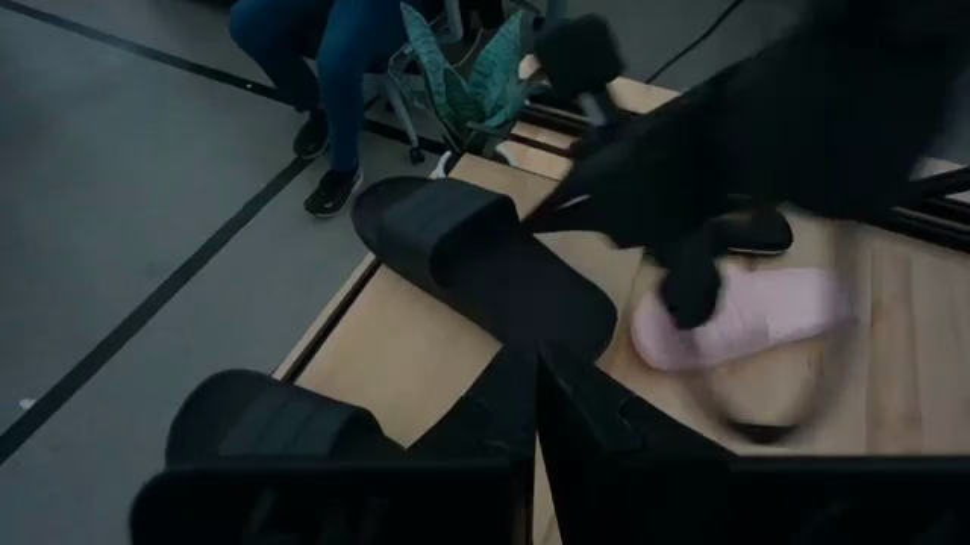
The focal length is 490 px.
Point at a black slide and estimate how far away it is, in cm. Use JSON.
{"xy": [440, 227], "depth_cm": 36.3}
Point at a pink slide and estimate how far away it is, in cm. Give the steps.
Position in the image: (782, 305)
Endpoints: (725, 268), (750, 354)
Size in the image = √((750 - 725)² + (354 - 268)²) = 90 px
Physical size ≈ 9.2 cm
Distance from the camera = focal length × physical size / size in the image = 490 × 9.2 / 90 = 50.1 cm
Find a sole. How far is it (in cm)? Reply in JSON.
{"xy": [328, 214], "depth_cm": 170.7}
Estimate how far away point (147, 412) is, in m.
1.310
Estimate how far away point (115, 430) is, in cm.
128.0
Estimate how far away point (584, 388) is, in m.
0.078
